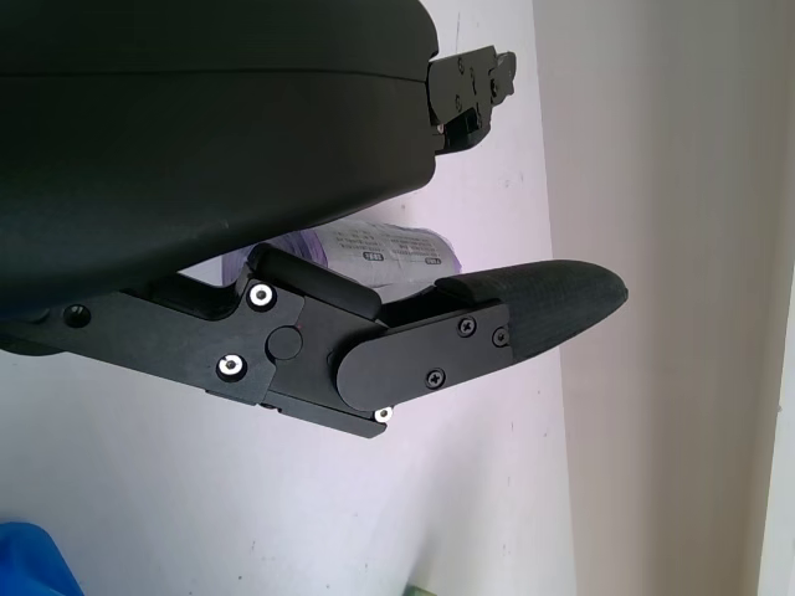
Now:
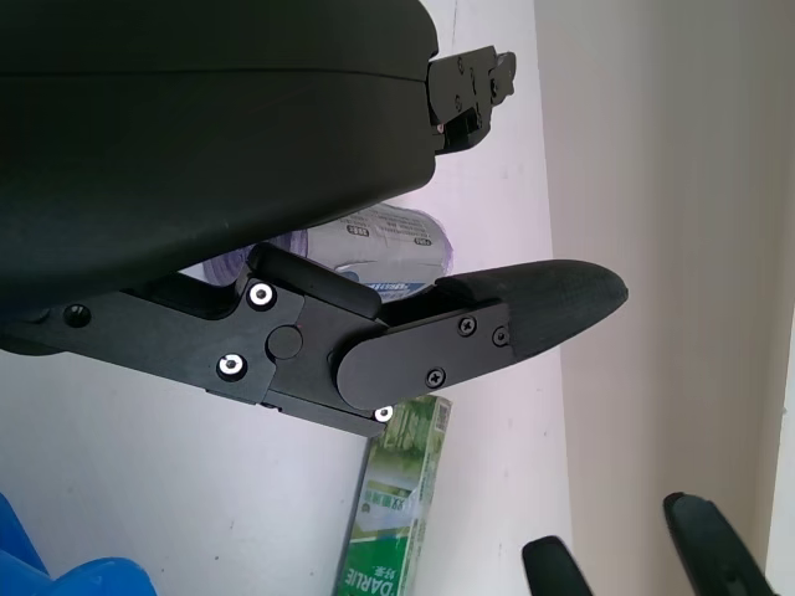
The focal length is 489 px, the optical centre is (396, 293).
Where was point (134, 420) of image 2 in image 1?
[159, 448]
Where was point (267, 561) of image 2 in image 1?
[286, 578]
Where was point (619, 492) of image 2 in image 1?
[618, 489]
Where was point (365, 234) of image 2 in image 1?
[380, 258]
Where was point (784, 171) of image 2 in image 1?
[780, 176]
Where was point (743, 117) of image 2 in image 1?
[740, 122]
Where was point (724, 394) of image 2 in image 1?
[722, 393]
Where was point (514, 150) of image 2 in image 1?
[515, 158]
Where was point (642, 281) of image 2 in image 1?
[641, 283]
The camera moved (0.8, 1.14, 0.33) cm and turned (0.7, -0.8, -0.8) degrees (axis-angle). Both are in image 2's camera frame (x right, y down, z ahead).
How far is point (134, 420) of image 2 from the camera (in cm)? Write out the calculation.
Same point in image 1: (159, 448)
Lens distortion: small
Without the rotation = (159, 448) rotated by (-0.7, 0.8, 0.8) degrees = (164, 450)
Shift in x = 164 - 134 = 30 px
Pixels from centre = 164 - 396 = -232 px
Depth = (focal length * move right - pixels from centre * move ahead) / shift = (489 * 0.8 - (-232) * 0.33) / 30 = (391.2 - (-76.56)) / 30 = 467.76 / 30 = 15.6 cm
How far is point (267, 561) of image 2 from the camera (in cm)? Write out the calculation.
Same point in image 1: (286, 578)
Lens distortion: small
Without the rotation = (286, 578) rotated by (-0.7, 0.8, 0.8) degrees = (288, 584)
Shift in y = 584 - 561 = 23 px
Pixels from centre = 584 - 293 = 291 px
Depth = (focal length * move down - pixels from centre * move ahead) / shift = (489 * 1.14 - 291 * 0.33) / 23 = (557.46 - 96.03) / 23 = 461.43 / 23 = 20.1 cm
